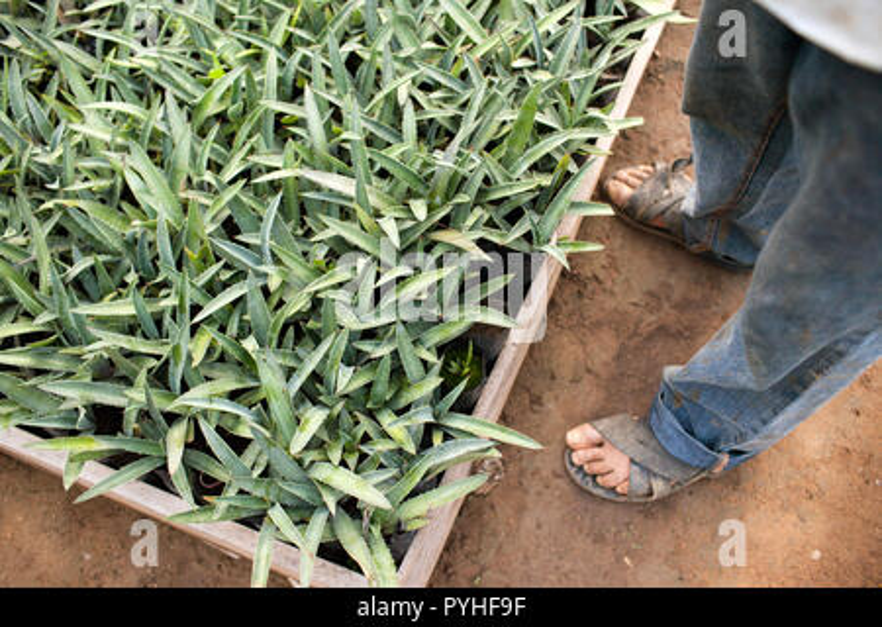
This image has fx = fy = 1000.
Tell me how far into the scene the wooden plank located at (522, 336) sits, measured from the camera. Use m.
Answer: 1.586m
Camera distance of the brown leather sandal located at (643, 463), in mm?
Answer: 1729mm
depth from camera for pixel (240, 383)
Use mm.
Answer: 1469mm
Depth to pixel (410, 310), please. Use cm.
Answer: 149.2cm
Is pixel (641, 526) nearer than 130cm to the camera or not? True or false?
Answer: false
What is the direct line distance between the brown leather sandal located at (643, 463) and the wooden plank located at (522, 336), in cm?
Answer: 34.6cm
